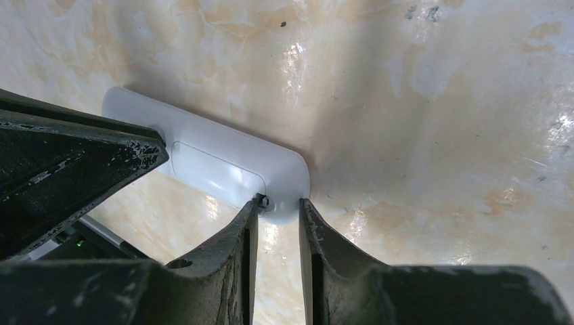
1. How far are the spot at pixel column 307, row 186 and the remote seen at column 223, row 160 from each other, in centimetres? Roughly is fine. Say it as you would aloud.
four centimetres
2. The spot at pixel column 252, row 198 is how far from the spot at pixel column 212, row 95, in centimetres? Roughly is fine. Say it as you would aloud.
six centimetres
3. In three-dimensional space, how far apart are the spot at pixel column 34, row 110 and the spot at pixel column 496, row 254, in centimetres? Roughly is fine. Say it as you would aloud.
twenty-one centimetres
4. Estimate depth: the remote seen at column 223, row 160. I need it in centimetres. Roughly is fine. Say it as you would aloud.
fifteen centimetres
5. Give me the depth of the spot at pixel column 34, row 110. I need it in centimetres. Roughly is fine. Say it as you would aloud.
thirteen centimetres
6. How far does the spot at pixel column 279, row 210 lie from the point of view of this shot, in centimetres? Roughly is fine. Say it as you would aloud.
fourteen centimetres
